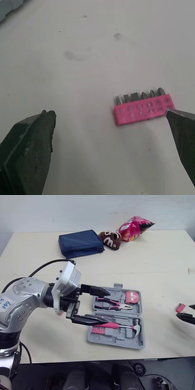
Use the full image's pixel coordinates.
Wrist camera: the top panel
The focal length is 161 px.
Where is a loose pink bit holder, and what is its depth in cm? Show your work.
Location: (142, 109)
Edge pixels: (114, 115), (173, 103)
Size in the image = √((173 − 114)² + (115 − 103)²) = 60 px
Actual size ≈ 5.2 cm
Distance = focal length × actual size ÷ size in the image = 161 × 5.2 ÷ 60 = 14.0 cm
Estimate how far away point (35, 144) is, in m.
0.07
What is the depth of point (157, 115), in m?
0.13
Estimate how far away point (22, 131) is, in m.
0.06
